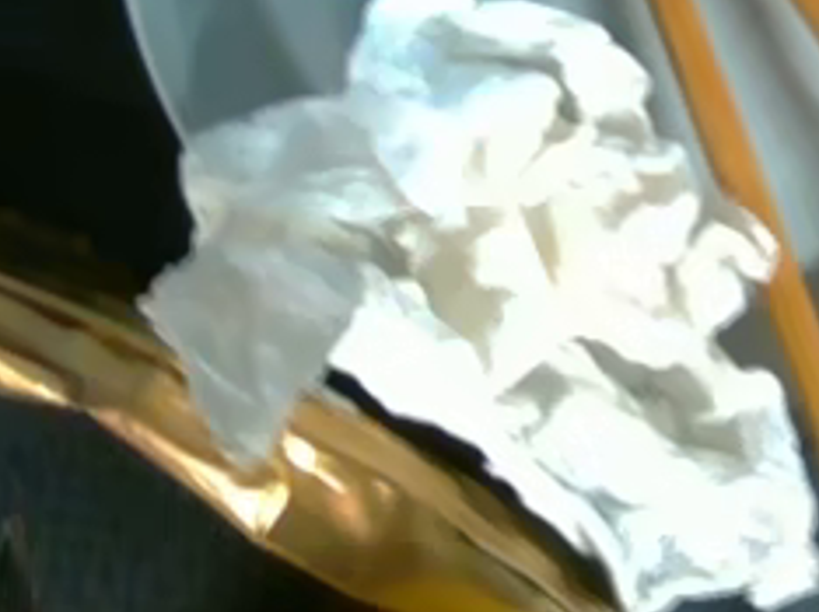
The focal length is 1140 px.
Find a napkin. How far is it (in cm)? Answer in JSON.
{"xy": [470, 246], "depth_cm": 16.8}
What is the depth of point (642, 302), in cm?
17.4
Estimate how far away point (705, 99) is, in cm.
19.5
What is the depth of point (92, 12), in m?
0.208
